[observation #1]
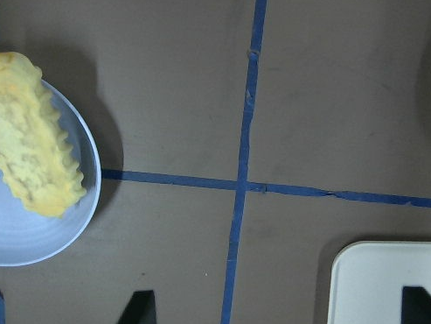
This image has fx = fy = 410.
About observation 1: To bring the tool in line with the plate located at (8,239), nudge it left.
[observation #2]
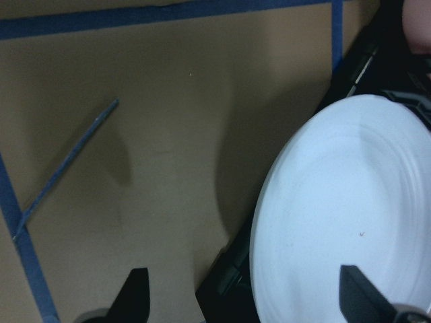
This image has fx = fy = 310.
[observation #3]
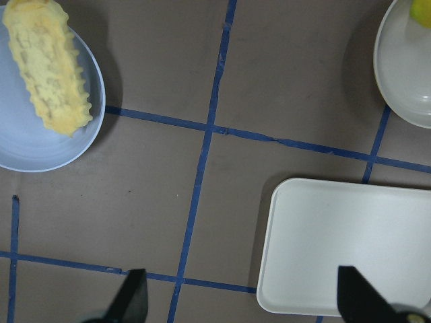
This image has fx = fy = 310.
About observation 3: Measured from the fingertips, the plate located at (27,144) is 378 mm away.
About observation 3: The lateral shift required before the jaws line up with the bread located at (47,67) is 199 mm left.
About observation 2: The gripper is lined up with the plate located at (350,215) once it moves 91 mm right and 7 mm up.
